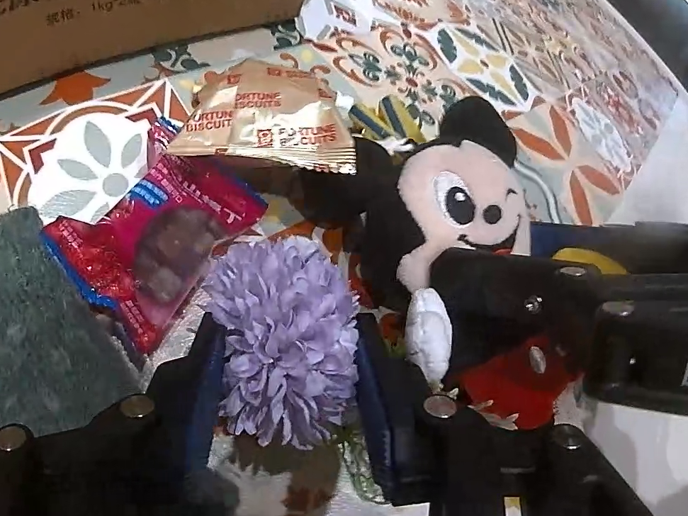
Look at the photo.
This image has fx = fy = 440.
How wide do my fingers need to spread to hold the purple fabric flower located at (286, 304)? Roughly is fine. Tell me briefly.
Somewhere near 3 centimetres.
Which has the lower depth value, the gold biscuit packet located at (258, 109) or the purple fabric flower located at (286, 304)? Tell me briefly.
The closer one is the purple fabric flower.
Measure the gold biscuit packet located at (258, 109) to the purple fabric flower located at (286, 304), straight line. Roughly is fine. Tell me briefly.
Around 8 centimetres, point to point.
